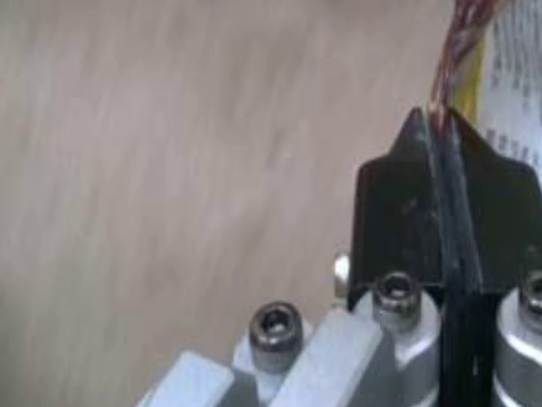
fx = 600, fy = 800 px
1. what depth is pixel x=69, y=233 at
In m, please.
Depth: 0.441 m.
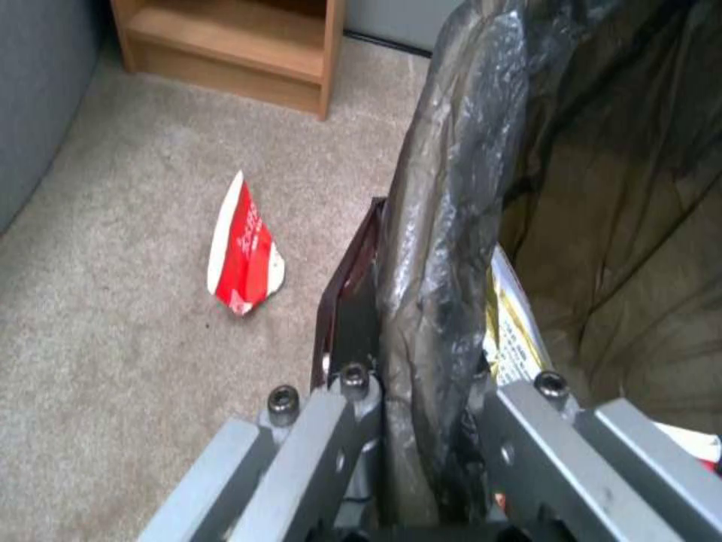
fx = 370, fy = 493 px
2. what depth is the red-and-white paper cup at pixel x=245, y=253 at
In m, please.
Depth: 0.515 m.
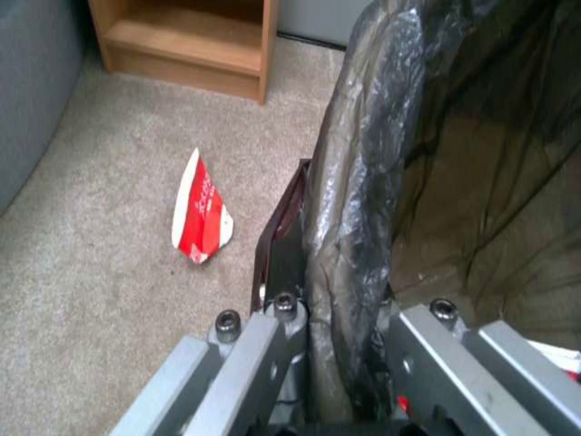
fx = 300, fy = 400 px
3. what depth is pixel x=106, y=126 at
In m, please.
Depth: 0.635 m.
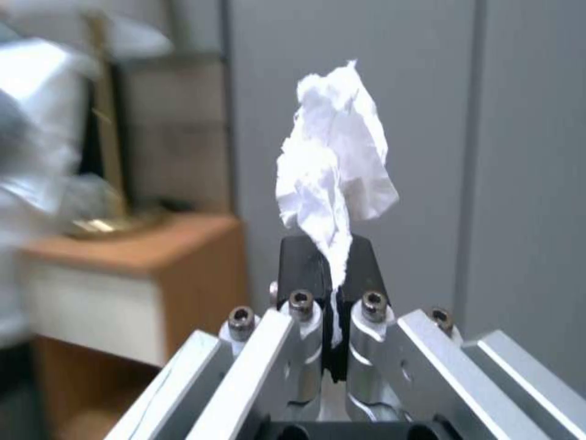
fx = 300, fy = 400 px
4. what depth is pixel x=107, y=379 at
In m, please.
Depth: 0.850 m.
